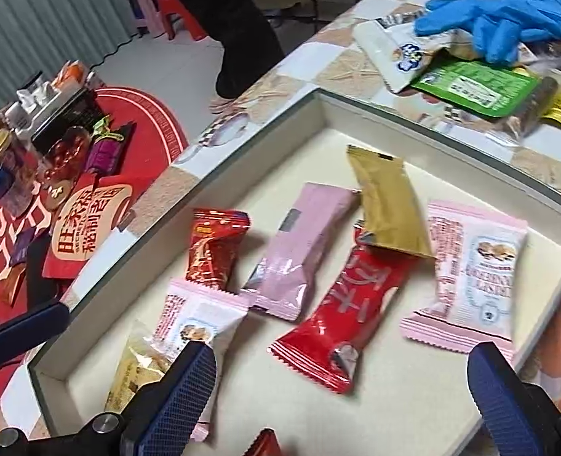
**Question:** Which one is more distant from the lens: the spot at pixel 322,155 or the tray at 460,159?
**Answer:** The spot at pixel 322,155 lies farther out.

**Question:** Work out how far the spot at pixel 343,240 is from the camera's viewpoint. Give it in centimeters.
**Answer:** Its depth is about 21.7 cm.

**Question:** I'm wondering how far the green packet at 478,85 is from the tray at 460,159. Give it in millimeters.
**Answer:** Straight line: 106 mm.

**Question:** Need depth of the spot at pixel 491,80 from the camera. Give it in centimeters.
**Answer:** 25.7 cm from the camera.

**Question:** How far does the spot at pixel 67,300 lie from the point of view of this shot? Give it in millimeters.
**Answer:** 261 mm.

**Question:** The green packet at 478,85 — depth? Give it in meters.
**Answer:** Somewhere near 0.256 m.

